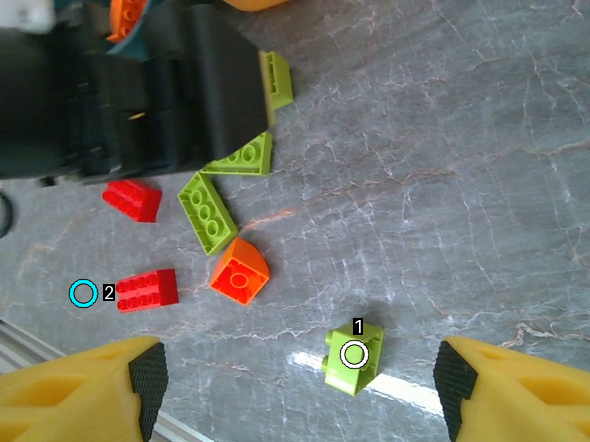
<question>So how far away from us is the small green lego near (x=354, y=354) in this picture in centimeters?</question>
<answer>19.4</answer>
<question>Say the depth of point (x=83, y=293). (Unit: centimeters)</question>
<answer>41.5</answer>
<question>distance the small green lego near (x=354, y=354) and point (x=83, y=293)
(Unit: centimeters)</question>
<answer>35.7</answer>
